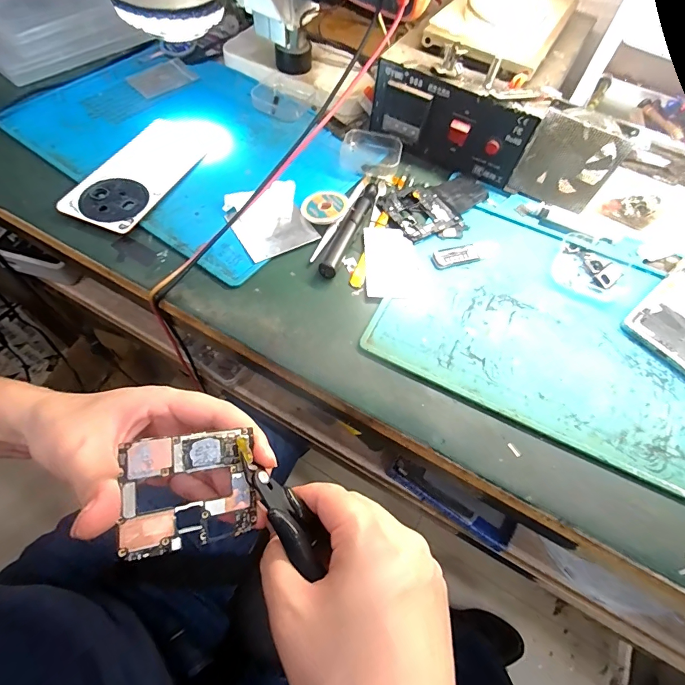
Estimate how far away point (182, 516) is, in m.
0.198
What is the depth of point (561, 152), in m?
0.366
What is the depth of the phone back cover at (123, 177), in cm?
38.7
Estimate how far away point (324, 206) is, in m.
0.371
